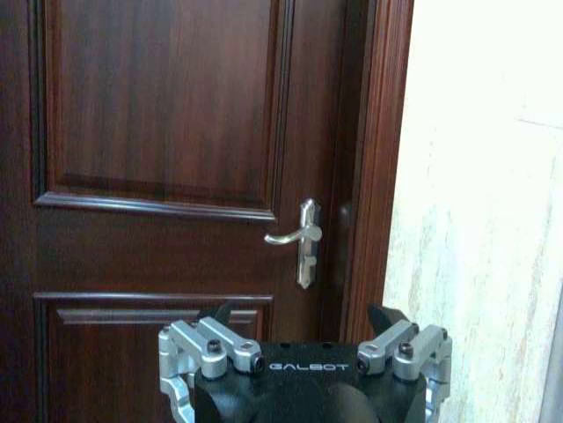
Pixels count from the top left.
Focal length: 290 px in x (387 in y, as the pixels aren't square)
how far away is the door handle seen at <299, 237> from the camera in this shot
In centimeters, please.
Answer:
56.3 centimetres
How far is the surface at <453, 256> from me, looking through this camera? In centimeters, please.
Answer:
58.9 centimetres
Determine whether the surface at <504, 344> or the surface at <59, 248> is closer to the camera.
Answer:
the surface at <59, 248>
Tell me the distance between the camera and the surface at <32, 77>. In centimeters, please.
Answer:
48.0 centimetres
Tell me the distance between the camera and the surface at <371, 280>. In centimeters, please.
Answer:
53.2 centimetres
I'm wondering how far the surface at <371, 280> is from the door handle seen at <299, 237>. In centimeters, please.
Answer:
14.8 centimetres
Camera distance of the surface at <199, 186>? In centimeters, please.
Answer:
55.5 centimetres
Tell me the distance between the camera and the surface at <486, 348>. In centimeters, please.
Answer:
62.9 centimetres
